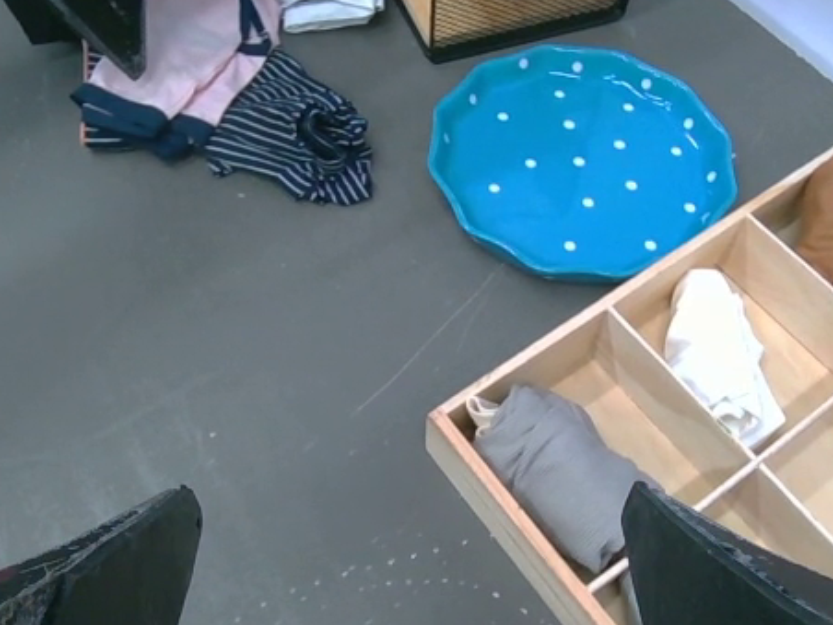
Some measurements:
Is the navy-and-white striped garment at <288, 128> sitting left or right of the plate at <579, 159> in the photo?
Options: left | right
left
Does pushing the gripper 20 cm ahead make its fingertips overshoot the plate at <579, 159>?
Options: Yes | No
No
